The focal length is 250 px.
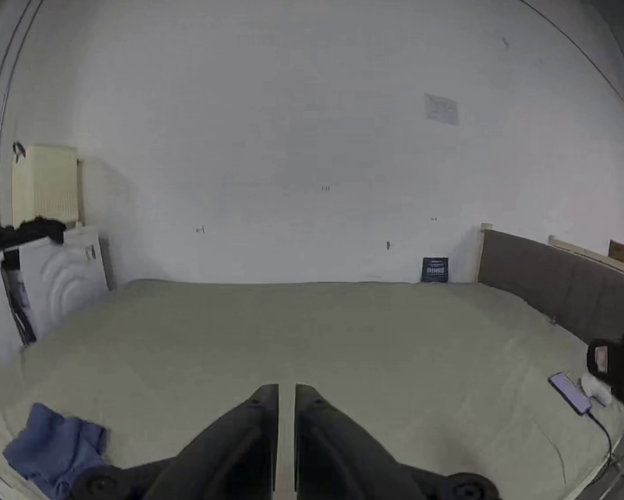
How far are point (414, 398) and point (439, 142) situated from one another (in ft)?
4.229

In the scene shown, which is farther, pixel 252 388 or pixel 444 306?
pixel 444 306

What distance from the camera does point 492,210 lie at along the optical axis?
1.305 meters

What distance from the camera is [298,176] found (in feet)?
3.949

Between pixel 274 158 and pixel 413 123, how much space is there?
2.493 ft

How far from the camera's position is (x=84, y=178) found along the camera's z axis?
3.519 feet

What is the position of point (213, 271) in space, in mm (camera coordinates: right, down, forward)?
(-514, 105, 1246)

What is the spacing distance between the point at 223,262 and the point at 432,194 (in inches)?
46.08

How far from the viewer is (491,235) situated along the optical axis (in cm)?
118.3

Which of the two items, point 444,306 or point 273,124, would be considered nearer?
point 444,306

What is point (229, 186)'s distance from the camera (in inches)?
46.57

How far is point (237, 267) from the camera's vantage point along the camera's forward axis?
1252 millimetres

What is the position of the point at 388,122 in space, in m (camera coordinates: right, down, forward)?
(0.403, -0.669, 1.185)

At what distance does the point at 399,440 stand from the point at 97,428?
56.7cm

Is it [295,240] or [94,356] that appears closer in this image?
[94,356]

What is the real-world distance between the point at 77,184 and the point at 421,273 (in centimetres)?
209.5

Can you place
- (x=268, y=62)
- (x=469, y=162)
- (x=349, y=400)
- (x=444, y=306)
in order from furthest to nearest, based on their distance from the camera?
(x=469, y=162) → (x=268, y=62) → (x=444, y=306) → (x=349, y=400)

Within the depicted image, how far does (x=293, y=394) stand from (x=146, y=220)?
3.984 feet

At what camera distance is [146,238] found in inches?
46.74

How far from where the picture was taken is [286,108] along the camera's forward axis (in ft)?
3.732

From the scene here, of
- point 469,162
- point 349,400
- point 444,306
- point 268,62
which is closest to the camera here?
point 349,400

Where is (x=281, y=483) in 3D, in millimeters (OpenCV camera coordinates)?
(-37, 341, 259)

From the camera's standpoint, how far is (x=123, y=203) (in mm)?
1141
